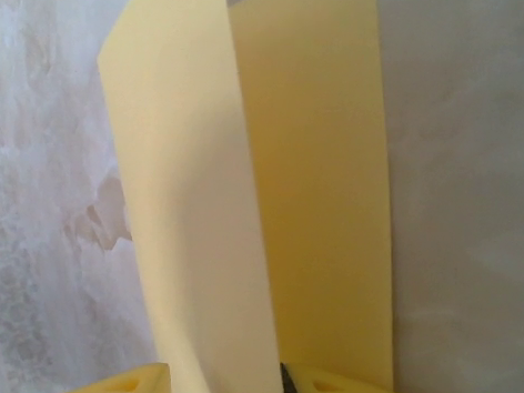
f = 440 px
In the end effector frame, what up/down move lines me up with the yellow paper near (x=304, y=31)? No need to be exact.
To line the gripper up with the yellow paper near (x=304, y=31) in its own frame, it must move 7 cm up.

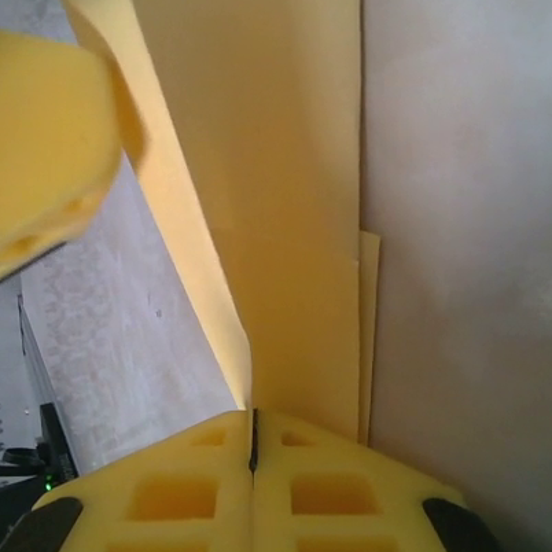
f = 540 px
In the end effector frame, what up/down move lines me up with the yellow paper near (x=220, y=3)? No need to be exact.
To line the gripper up with the yellow paper near (x=220, y=3) in its own frame, it must move 7 cm up.

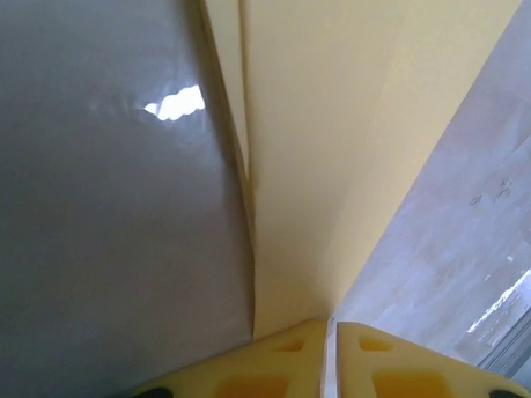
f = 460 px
In the end effector frame, what up/down move lines me up with the yellow sheet near (x=378, y=1)? No need to be exact.
To line the gripper up with the yellow sheet near (x=378, y=1) in its own frame, it must move 7 cm up.

